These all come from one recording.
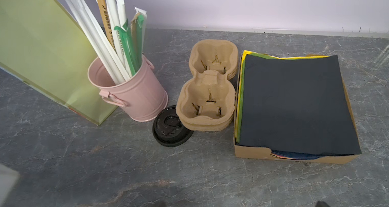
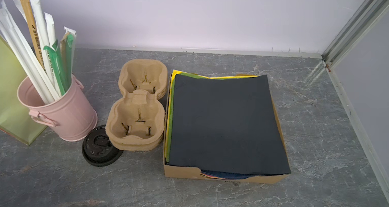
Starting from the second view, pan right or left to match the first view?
left
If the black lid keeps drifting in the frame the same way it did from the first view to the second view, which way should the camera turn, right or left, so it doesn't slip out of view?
left
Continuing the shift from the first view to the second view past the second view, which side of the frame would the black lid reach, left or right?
left
